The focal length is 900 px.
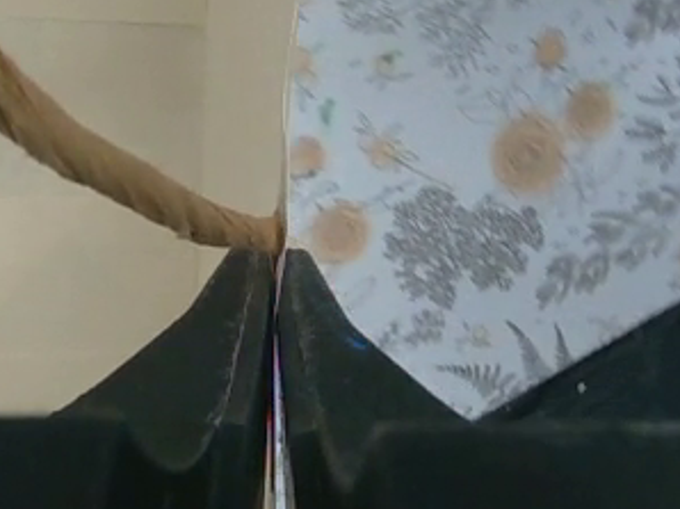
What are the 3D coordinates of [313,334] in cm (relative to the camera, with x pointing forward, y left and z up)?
(10.1, 0.3, -0.9)

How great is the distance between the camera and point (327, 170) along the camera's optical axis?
1.364 ft

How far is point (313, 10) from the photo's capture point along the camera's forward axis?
0.40 metres

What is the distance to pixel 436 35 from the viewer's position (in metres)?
0.43

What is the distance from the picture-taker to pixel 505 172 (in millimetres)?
448

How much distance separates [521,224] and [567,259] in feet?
0.11

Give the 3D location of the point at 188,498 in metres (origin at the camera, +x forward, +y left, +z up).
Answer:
(0.045, 0.008, -0.012)

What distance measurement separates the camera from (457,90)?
0.43 meters

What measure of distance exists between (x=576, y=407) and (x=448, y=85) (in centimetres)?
18.0

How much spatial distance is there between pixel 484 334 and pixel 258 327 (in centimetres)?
36.1

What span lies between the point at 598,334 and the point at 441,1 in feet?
0.62

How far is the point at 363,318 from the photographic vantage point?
0.43 meters

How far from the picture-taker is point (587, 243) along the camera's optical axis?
1.542 ft

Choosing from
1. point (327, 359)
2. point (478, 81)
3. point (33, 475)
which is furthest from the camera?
point (478, 81)

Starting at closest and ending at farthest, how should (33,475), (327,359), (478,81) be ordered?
(33,475) → (327,359) → (478,81)

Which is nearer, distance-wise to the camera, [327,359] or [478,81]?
[327,359]

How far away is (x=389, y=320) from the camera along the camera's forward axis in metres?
0.44

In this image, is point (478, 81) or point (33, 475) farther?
point (478, 81)

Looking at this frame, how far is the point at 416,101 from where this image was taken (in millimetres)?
427

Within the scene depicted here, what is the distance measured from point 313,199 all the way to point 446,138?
73 mm

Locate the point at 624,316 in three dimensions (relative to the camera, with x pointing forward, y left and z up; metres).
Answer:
(0.483, -0.148, -0.031)

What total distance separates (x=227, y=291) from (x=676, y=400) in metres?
0.44
